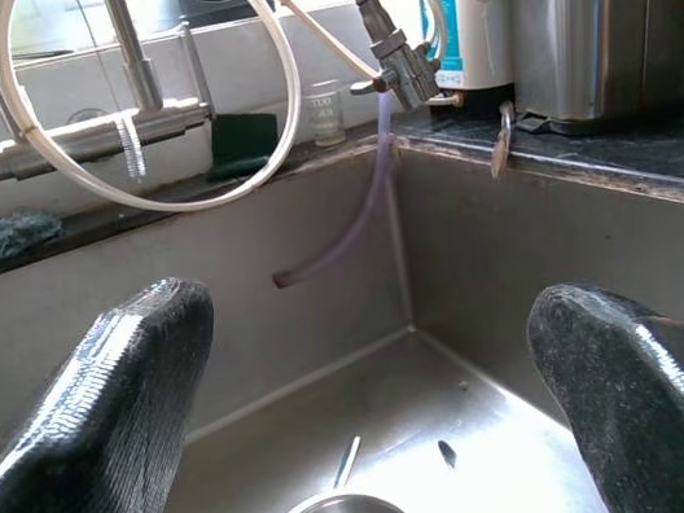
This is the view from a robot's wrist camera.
The image puts the spot at pixel 296,324 at a depth of 532 millimeters.
The estimated depth of the spot at pixel 490,9 from the camera is 436 millimeters.
Between the spot at pixel 131,441 and the spot at pixel 676,86, the greater distance from the camera belongs to the spot at pixel 676,86.
Subtracting the depth of the spot at pixel 391,36 from that of the spot at pixel 205,127 gives 130 millimeters.
The distance from the camera to the spot at pixel 176,69 is 440 millimeters.
The estimated distance from the spot at pixel 676,86 to the spot at pixel 391,36 is 224 millimeters.
